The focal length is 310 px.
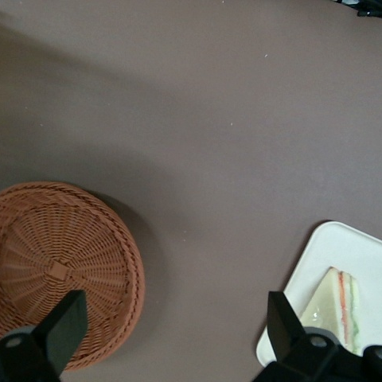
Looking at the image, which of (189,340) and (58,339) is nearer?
(58,339)

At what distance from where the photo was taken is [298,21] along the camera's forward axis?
45.1 cm

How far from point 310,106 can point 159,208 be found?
27.9cm

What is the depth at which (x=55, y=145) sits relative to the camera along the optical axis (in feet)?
1.643

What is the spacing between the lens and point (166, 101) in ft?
1.572

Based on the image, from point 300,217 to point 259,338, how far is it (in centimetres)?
21.2

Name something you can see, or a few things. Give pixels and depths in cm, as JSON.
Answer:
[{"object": "sandwich", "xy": [331, 307], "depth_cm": 44.2}]

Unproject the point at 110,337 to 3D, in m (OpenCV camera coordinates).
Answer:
(-0.124, 0.224, 0.473)

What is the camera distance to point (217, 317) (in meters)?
0.502

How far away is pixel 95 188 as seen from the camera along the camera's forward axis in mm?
501

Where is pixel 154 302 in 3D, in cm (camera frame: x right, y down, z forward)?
(-6.0, 18.5, 50.9)

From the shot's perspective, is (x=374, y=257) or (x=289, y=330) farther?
(x=374, y=257)

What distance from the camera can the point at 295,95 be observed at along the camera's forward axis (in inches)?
18.13

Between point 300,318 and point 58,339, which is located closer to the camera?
point 58,339

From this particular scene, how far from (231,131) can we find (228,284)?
9.63 inches

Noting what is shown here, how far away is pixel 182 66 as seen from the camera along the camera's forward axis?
0.472 meters

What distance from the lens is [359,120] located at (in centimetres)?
45.5

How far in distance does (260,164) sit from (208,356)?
32.9 cm
